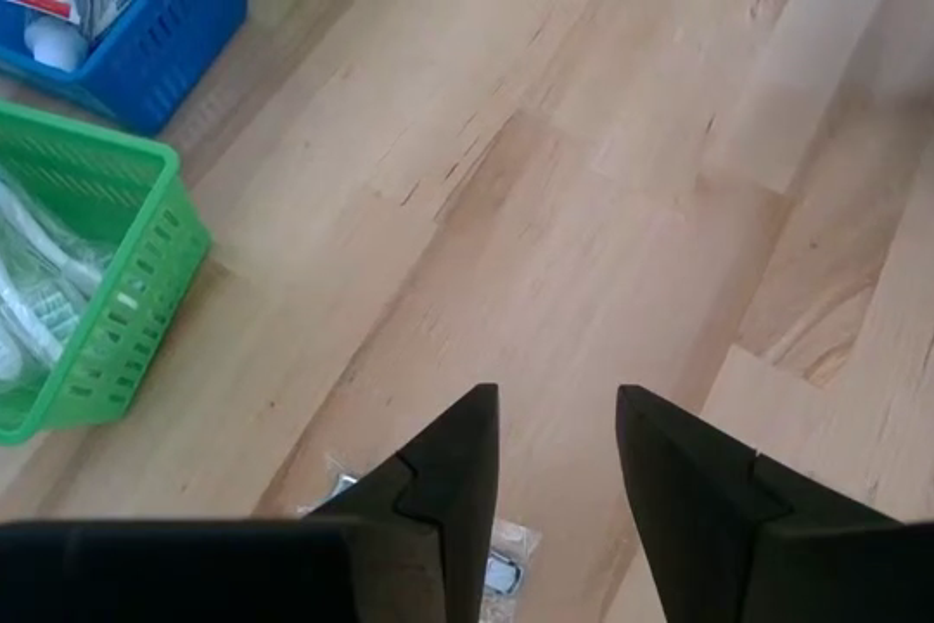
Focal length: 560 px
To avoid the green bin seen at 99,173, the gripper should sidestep right.
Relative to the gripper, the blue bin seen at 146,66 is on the left.
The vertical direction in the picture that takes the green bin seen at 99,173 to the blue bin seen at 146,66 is up.
